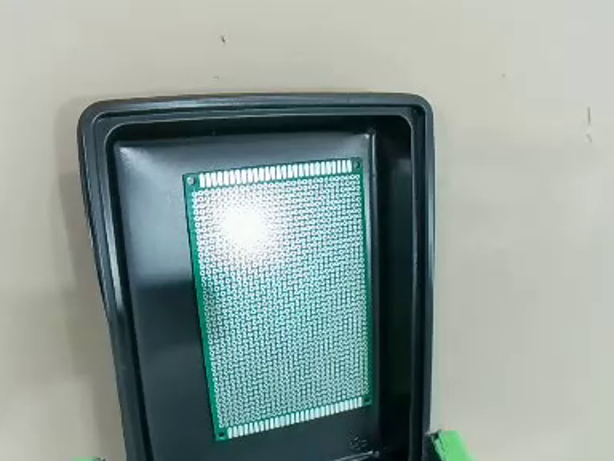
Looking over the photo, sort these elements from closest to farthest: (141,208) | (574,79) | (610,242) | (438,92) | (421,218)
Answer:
(141,208) → (421,218) → (438,92) → (574,79) → (610,242)

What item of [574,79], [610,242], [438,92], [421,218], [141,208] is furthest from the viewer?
[610,242]

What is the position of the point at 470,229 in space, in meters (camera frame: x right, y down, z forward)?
(0.083, -0.001, 0.285)

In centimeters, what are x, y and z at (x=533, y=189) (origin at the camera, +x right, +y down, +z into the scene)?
(12.3, -2.4, 29.9)

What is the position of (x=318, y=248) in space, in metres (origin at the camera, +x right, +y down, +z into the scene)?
(0.005, 0.008, 0.253)

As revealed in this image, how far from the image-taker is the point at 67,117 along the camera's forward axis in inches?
8.10

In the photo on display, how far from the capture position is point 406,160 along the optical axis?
24.0 centimetres

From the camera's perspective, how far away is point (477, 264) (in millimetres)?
289

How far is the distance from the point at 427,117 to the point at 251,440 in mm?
162

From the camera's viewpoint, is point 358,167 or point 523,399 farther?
point 523,399

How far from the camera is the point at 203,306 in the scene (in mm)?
236

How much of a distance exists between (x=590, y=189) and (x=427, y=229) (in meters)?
0.143

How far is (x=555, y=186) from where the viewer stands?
1.001 ft

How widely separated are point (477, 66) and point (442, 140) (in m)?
0.044

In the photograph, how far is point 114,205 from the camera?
0.204 metres

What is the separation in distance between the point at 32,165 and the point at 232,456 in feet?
0.506

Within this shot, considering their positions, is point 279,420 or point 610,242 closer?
point 279,420

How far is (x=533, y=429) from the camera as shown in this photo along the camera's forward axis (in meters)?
0.326

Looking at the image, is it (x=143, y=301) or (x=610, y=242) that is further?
(x=610, y=242)

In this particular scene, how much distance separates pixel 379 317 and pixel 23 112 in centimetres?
18.0

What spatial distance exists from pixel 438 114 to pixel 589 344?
0.607 feet

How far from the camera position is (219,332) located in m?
0.240

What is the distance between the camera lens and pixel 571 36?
299 mm
